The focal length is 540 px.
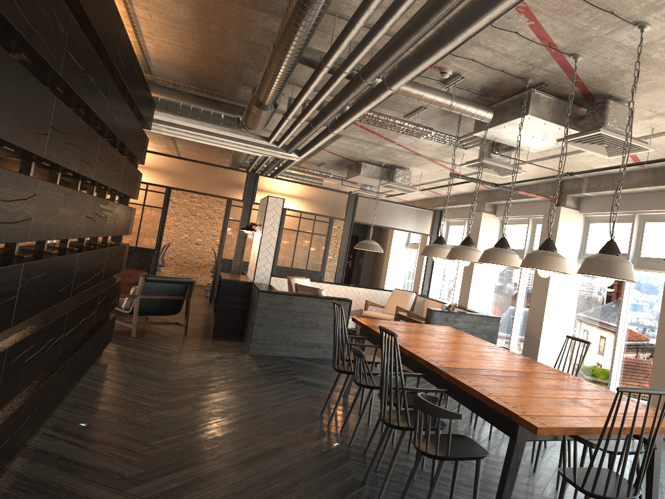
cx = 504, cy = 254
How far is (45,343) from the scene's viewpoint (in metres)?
3.07

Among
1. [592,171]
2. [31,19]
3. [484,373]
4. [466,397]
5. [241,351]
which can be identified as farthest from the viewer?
[241,351]

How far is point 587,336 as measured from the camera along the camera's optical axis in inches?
320

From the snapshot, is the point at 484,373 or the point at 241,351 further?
the point at 241,351

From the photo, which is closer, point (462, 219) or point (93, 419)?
point (93, 419)

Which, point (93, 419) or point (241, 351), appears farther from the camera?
point (241, 351)

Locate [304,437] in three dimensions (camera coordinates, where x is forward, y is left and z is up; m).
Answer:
(4.19, 1.54, -1.42)

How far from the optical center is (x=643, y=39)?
345cm

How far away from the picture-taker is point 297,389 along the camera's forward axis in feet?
18.2

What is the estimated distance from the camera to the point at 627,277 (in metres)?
3.06

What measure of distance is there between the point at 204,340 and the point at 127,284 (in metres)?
2.93

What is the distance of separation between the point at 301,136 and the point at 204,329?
3.73 metres

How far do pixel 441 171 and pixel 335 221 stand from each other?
7738 millimetres

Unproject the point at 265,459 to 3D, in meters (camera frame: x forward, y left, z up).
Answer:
(3.67, 1.62, -1.39)

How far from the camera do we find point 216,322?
303 inches

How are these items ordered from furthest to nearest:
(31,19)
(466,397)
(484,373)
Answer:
(484,373) > (466,397) > (31,19)

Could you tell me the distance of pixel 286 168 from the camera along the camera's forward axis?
909cm

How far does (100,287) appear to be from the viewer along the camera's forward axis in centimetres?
489

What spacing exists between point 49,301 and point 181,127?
4600mm

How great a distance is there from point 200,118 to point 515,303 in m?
5.76

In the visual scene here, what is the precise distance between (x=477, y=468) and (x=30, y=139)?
260 centimetres

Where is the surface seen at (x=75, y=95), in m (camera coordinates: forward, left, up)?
(2.85, 2.26, 0.84)

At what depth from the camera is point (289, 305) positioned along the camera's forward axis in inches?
277
